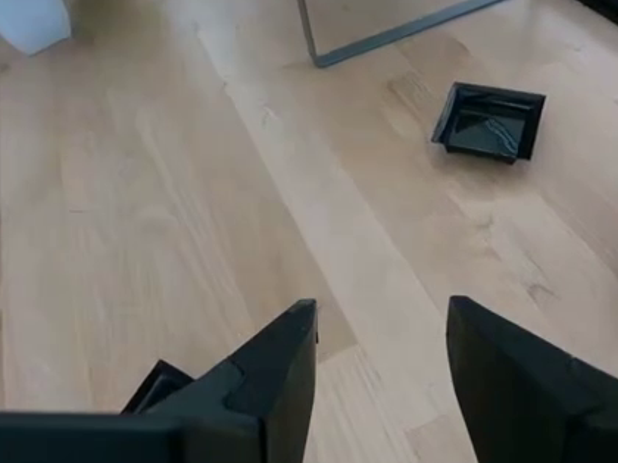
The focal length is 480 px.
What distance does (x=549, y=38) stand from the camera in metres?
0.370

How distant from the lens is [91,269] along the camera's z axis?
30.7 cm

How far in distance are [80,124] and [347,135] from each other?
0.738ft

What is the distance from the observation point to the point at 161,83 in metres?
0.417

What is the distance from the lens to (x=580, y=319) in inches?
9.24

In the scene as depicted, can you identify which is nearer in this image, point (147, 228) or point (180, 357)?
point (180, 357)

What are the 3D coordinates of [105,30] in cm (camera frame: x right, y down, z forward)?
(-20.4, -20.2, 48.6)

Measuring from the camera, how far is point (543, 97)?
31.1 cm

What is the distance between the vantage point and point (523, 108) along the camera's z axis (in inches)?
12.34

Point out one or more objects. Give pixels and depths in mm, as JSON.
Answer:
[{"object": "white pot", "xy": [21, 3], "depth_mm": 440}, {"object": "square plate", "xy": [493, 122], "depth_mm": 312}]

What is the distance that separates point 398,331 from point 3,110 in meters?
0.396

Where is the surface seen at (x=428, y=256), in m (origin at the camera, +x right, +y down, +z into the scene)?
(0.069, 0.014, 0.271)

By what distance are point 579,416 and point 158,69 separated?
44.2 cm

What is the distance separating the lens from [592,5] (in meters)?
0.382

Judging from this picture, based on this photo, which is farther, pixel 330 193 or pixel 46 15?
pixel 46 15

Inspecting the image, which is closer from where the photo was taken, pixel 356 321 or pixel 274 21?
pixel 356 321

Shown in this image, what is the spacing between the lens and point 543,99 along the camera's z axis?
31.1cm

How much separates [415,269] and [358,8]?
285 mm
